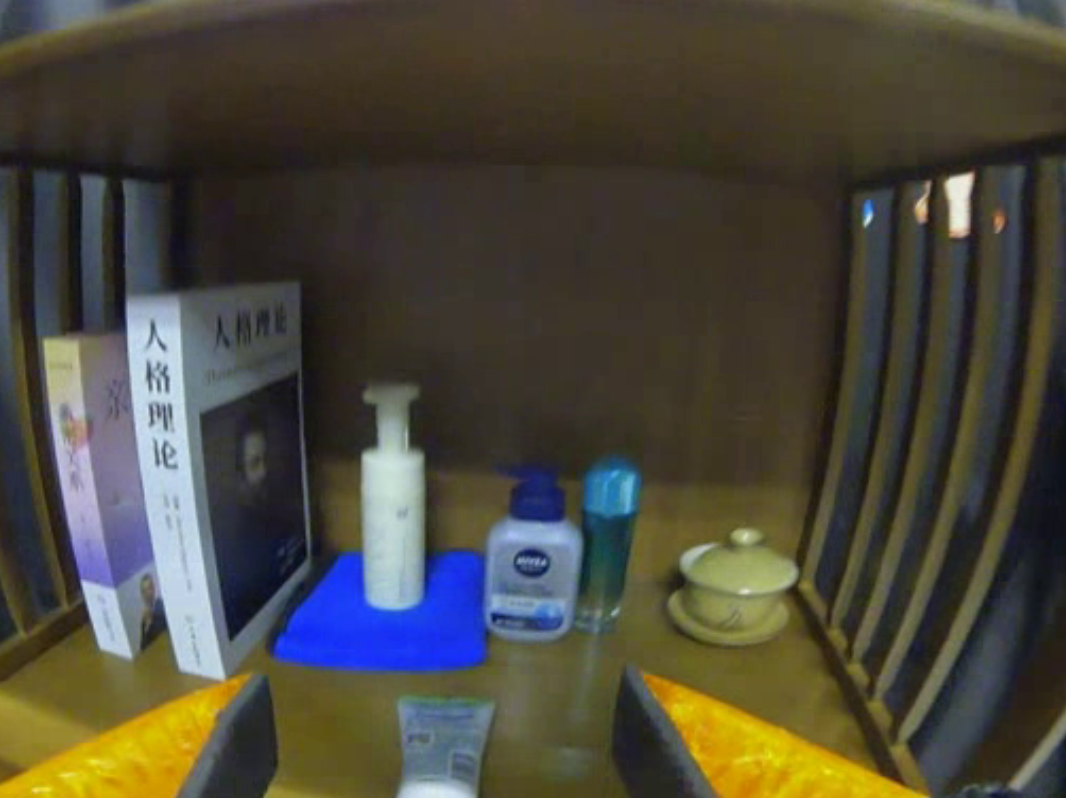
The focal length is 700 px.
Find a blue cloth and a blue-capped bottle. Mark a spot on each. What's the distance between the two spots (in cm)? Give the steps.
Blue cloth: pixel (425, 637), depth ≈ 42.0 cm
Blue-capped bottle: pixel (614, 478), depth ≈ 42.4 cm
Difference across the image ≈ 16.6 cm
Depth difference = 42.4 − 42.0 = 0.4 cm
Distance = √(difference across the image² + depth difference²) = √(16.6² + 0.4²) = 16.6 cm
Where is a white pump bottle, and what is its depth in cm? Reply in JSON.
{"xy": [398, 489], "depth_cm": 44.8}
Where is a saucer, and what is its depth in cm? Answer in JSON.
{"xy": [708, 633], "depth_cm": 42.2}
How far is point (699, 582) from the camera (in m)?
0.42
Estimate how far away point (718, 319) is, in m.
0.48
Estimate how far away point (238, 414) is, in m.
0.40
